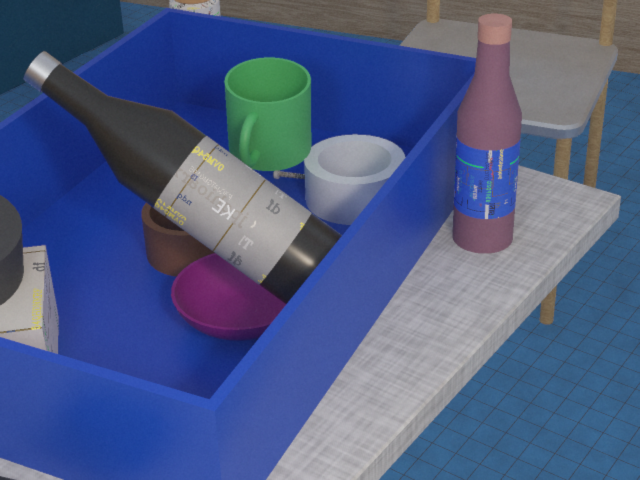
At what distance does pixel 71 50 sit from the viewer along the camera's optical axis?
141.24 inches

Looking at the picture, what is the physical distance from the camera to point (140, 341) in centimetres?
105.3

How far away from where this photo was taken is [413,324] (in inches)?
42.06

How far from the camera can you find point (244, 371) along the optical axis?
0.831 metres

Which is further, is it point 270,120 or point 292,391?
point 270,120

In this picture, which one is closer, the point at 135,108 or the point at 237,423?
the point at 237,423

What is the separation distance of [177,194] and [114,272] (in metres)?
0.202

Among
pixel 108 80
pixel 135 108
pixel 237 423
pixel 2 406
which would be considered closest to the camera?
pixel 237 423

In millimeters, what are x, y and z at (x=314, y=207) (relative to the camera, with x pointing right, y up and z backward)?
(-6, 33, -1219)

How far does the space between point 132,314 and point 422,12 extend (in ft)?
8.695

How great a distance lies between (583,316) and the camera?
2464mm

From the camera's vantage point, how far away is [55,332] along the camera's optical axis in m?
1.041

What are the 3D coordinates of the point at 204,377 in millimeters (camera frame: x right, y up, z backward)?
(-98, -117, -1009)

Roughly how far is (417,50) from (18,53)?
2376 mm

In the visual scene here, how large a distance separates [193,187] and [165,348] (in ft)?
0.525

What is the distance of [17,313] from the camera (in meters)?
0.957

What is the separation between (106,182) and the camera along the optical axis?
1.289 metres
